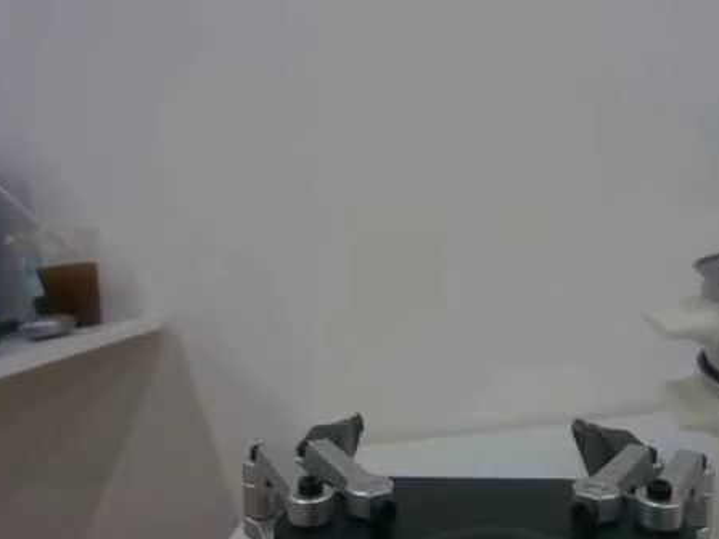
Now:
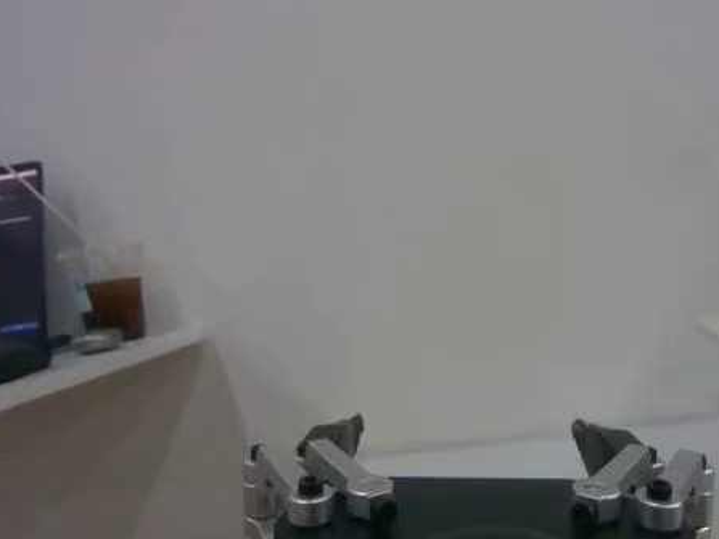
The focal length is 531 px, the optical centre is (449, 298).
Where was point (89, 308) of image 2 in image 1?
[40, 293]
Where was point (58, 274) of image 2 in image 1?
[7, 258]
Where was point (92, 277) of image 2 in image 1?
[45, 262]
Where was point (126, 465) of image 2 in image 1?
[81, 455]
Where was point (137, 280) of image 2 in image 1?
[93, 266]
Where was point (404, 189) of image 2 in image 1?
[368, 177]
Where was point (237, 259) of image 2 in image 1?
[197, 246]
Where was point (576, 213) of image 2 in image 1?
[540, 205]
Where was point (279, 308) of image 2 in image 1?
[240, 296]
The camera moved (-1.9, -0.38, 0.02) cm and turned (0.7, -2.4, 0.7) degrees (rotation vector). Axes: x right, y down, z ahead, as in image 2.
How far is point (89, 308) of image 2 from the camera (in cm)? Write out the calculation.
Match in image 1: (40, 293)
Lens distortion: small
With the camera's turn undone = (40, 293) rotated by (-0.7, 2.4, -0.7) degrees = (74, 304)
Shift in x = 74 − 89 = -15 px
Pixels from centre = 74 − 449 = -375 px
Depth = (focal length × move right − pixels from centre × move ahead) ÷ shift = (531 × (-1.9) − (-375) × 0.02) ÷ (-15) = (-1008.9 − (-7.5)) ÷ (-15) = -1001.4 ÷ (-15) = 66.8 cm
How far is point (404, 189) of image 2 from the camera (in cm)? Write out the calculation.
Match in image 1: (368, 177)
Lens distortion: small
With the camera's turn undone = (368, 177) rotated by (-0.7, 2.4, -0.7) degrees = (389, 185)
Shift in x = 389 − 404 = -15 px
Pixels from centre = 389 − 449 = -60 px
Depth = (focal length × move right − pixels from centre × move ahead) ÷ shift = (531 × (-1.9) − (-60) × 0.02) ÷ (-15) = (-1008.9 − (-1.2)) ÷ (-15) = -1007.7 ÷ (-15) = 67.2 cm
